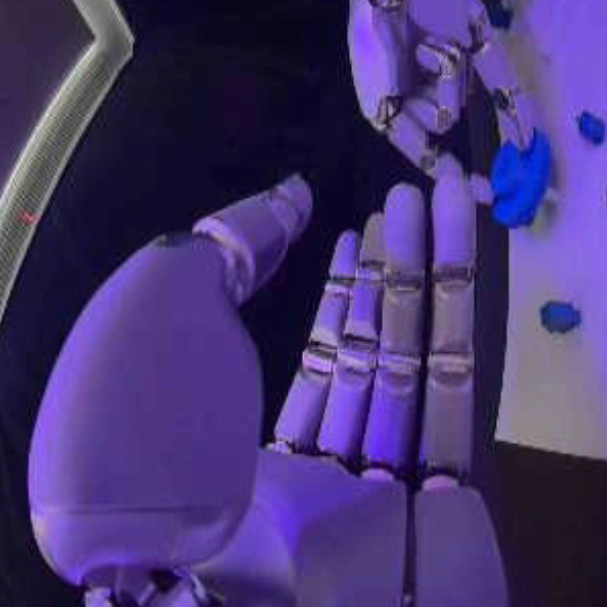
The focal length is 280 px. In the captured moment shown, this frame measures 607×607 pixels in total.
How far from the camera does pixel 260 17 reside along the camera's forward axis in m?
0.94

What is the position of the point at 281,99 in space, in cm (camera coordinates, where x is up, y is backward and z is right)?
(53.6, -80.6, -6.0)

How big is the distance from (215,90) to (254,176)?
16.26 inches

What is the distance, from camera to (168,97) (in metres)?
0.93

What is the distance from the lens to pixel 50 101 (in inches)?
32.27

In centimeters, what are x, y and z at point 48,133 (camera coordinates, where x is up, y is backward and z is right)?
(66.2, -84.7, -120.9)

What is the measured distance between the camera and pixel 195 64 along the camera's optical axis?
3.126 feet

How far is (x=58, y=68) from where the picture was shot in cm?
80.7

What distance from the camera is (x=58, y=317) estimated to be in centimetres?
75.1

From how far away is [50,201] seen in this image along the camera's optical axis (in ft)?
2.96

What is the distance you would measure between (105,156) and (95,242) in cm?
36.0

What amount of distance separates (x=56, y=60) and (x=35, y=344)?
113.9 cm

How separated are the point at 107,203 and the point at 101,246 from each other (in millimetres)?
153

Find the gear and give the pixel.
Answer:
(520, 180)

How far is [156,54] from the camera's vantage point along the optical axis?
1.05 meters
